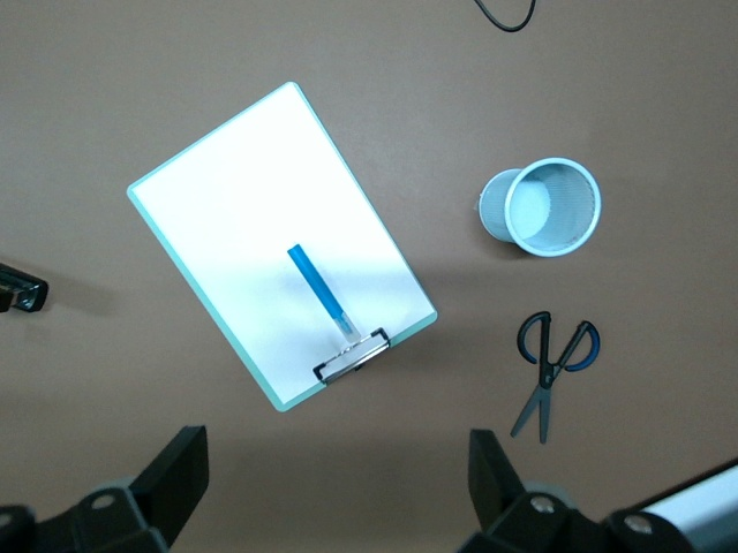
Prompt: If the scissors at pixel [549, 369] slid steadily rightward across the picture while the blue marker at pixel [295, 252] stayed put, would their side-to-side gap shrink at first?
Response: no

Prompt: Going left to right through the image, is the scissors at pixel [549, 369] the first of the scissors at pixel [549, 369] and the blue marker at pixel [295, 252] you would count?
Response: no

Prompt: If each object's y is its pixel distance from the top edge of the image, which is farther from zero, the blue marker at pixel [295, 252] or the scissors at pixel [549, 369]?
Response: the scissors

